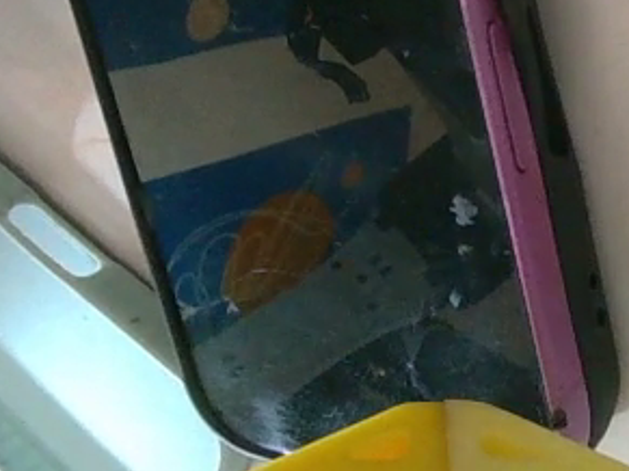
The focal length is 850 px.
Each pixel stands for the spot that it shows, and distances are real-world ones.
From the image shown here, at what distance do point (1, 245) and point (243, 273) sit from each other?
87mm

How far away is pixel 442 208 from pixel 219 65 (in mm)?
35

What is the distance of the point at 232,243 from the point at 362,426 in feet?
0.136

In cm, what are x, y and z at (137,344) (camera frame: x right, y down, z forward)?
(-3.1, 1.9, 15.8)

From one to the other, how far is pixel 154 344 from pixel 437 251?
0.074 metres

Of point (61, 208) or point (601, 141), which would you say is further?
point (61, 208)

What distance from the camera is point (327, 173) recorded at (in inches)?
4.21

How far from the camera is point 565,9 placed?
0.096 m

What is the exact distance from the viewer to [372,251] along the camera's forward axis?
0.352 feet

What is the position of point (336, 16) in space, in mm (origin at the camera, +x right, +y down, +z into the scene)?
(3, -26, 98)

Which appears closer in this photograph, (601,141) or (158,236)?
(601,141)

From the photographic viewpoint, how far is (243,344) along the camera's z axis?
0.418ft

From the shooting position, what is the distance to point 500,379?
0.103 m

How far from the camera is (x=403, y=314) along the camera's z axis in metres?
0.108

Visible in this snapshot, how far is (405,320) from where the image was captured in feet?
0.355

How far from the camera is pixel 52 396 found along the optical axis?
0.202 metres
